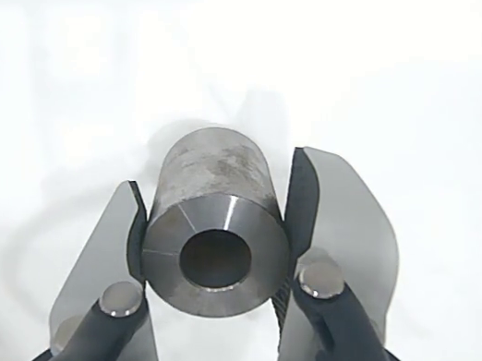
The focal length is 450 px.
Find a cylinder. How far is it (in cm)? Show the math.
Location: (215, 241)
Edges: (148, 217), (283, 227)
Apparent span = √((283 - 148)² + (227 - 217)²) = 135 px
Real span ≈ 3.0 cm
Distance = focal length · real span / apparent span = 450 · 3.0 / 135 = 10.0 cm
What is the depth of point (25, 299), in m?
0.17
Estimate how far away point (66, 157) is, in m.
0.15
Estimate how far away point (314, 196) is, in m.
0.10
